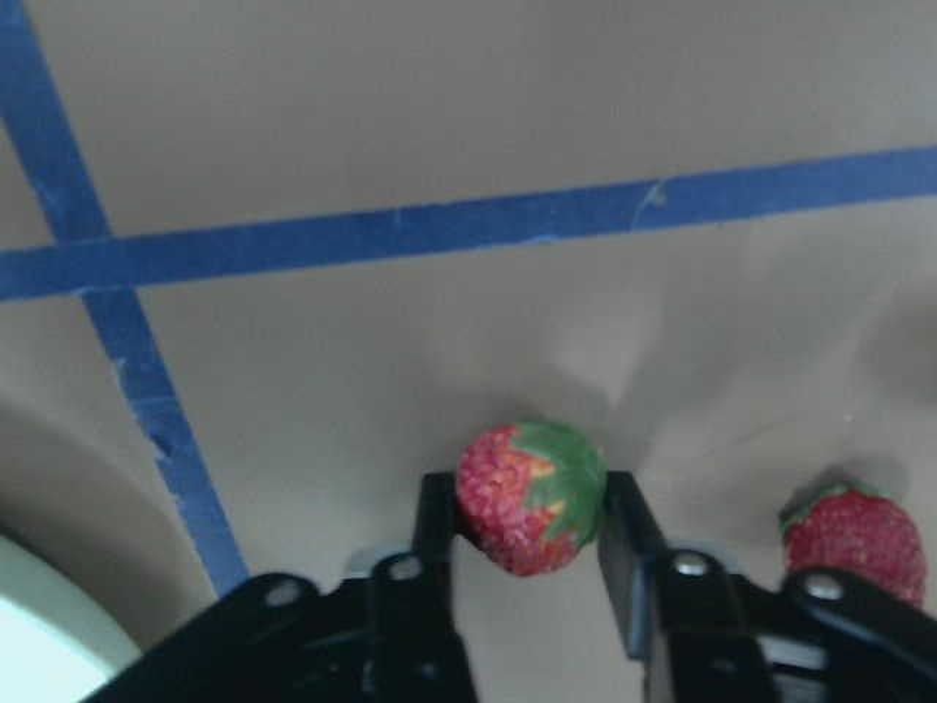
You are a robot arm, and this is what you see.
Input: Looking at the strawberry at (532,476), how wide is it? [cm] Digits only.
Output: 3.0
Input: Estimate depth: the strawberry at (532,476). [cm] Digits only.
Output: 13.4
